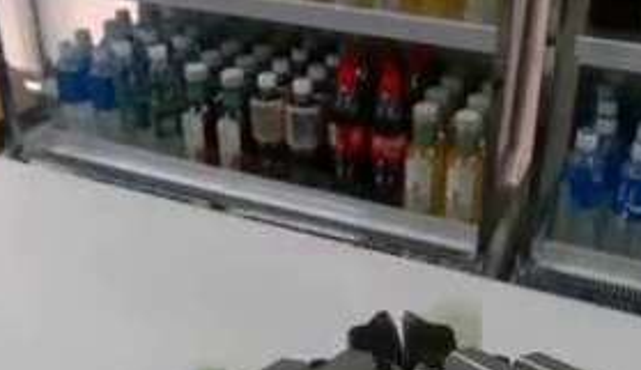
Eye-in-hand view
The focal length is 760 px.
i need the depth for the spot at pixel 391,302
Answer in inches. 16.6 inches or so.
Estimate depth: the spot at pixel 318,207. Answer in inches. It's 51.3 inches away.
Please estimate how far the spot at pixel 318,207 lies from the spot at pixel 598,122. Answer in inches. Estimated: 18.8 inches.
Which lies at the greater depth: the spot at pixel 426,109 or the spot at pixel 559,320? The spot at pixel 426,109, it's more distant.
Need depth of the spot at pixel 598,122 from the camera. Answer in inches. Roughly 44.7 inches.
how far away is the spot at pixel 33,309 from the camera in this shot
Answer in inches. Somewhere near 16.8 inches.
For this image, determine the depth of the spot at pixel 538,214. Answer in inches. About 45.3 inches.
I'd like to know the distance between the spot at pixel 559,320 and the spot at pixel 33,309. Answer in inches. Around 11.2 inches, point to point.
